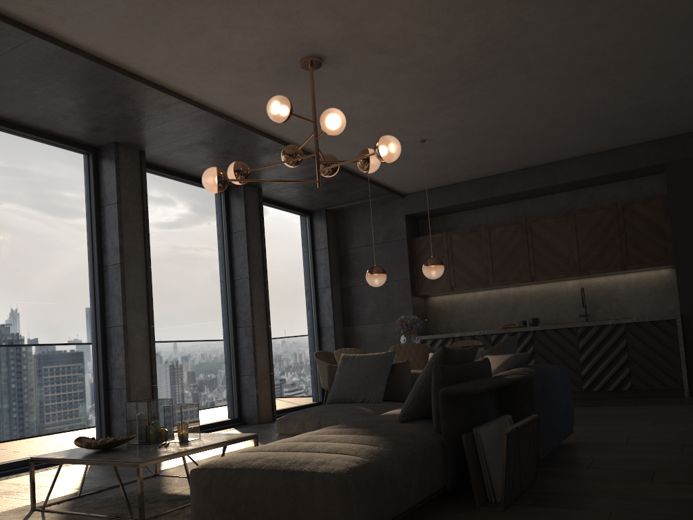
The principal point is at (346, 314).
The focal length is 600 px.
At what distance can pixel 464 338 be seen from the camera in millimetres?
8233

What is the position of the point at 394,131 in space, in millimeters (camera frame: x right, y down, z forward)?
(498, -1917, 6236)

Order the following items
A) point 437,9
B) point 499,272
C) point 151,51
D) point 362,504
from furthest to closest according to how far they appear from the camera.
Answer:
point 499,272 → point 151,51 → point 437,9 → point 362,504

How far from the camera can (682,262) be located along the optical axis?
6.96 metres

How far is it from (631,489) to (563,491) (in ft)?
1.07

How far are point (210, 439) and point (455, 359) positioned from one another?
1562mm

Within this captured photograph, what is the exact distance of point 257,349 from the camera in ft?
24.5

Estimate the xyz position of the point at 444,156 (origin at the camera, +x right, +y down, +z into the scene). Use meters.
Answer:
(1.17, -1.90, 7.18)

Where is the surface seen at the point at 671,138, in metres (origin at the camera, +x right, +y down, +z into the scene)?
(3.84, -2.08, 7.07)

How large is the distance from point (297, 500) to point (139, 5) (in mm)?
3236

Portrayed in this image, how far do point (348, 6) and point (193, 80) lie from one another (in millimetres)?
1530

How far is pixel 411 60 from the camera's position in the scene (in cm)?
474

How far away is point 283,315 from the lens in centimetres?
844

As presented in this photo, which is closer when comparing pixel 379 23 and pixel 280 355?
pixel 379 23

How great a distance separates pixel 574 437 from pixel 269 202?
5309mm

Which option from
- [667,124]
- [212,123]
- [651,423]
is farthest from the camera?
[667,124]

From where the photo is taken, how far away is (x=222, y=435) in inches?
149

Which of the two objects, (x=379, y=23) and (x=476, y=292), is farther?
(x=476, y=292)

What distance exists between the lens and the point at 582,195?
8.02 meters

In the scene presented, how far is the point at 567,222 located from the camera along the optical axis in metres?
7.77

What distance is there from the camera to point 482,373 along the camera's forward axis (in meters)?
3.48

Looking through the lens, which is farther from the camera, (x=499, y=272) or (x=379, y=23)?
(x=499, y=272)

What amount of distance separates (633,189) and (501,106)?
293 centimetres
